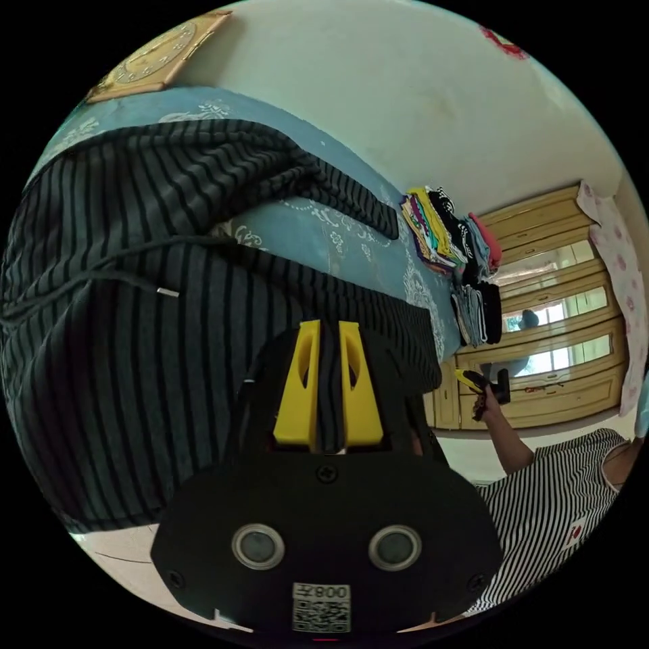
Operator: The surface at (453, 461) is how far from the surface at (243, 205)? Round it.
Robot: 3.7 m
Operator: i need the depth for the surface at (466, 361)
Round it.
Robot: 2.3 m
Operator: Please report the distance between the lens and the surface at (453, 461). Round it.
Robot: 2.2 m
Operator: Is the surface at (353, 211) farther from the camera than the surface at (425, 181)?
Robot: nope
